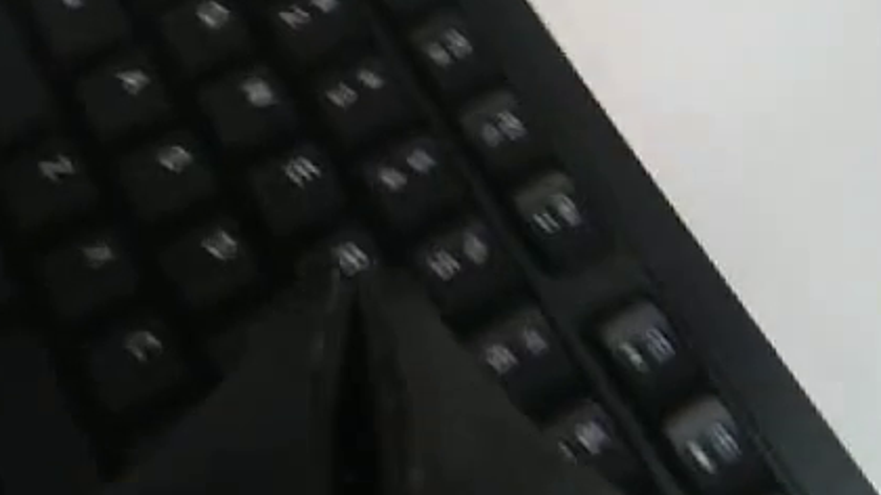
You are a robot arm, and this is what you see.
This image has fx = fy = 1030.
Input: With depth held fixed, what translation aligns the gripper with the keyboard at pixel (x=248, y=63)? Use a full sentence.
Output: Centering the claw on the keyboard means moving it 0.017 metres left and 0.014 metres up.
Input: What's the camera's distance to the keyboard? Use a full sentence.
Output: From the lens, the keyboard is about 0.191 metres away.
